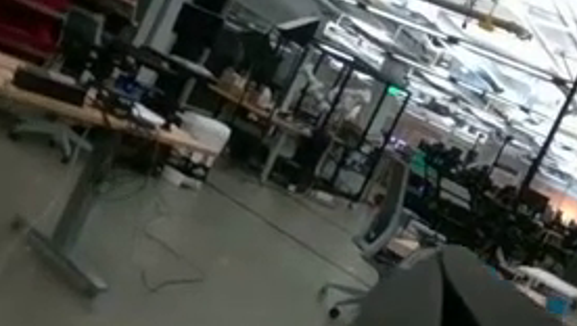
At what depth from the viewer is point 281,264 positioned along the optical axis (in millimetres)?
4479

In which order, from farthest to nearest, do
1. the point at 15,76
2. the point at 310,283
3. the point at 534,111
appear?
the point at 534,111
the point at 310,283
the point at 15,76

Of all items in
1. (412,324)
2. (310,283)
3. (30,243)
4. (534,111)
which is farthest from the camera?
(534,111)

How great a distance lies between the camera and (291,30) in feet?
18.45

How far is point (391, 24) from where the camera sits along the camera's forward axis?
5453mm

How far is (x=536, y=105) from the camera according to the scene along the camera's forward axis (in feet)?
16.26

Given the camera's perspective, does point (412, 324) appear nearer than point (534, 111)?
Yes

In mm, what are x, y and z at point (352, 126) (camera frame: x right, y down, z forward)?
(534, -300, 5500)

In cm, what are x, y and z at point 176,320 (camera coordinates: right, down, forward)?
(-48.3, 69.6, 305.1)

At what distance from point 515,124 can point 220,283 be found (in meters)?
2.63

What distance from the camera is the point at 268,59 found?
5.57 meters

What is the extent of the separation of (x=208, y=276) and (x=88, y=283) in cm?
83.8

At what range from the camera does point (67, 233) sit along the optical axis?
10.420 ft

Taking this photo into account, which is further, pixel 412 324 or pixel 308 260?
pixel 308 260

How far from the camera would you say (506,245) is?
2.85 meters

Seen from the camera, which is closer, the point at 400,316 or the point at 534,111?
the point at 400,316

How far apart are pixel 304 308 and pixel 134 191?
1462 mm

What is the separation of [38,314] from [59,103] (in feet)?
2.61

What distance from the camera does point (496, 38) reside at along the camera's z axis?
5041 millimetres

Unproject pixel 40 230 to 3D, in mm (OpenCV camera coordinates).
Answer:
(-1178, 326, 3393)

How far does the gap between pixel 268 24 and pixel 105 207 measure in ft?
7.55

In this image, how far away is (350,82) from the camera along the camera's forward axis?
18.160 feet

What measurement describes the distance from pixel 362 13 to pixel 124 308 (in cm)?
342.2
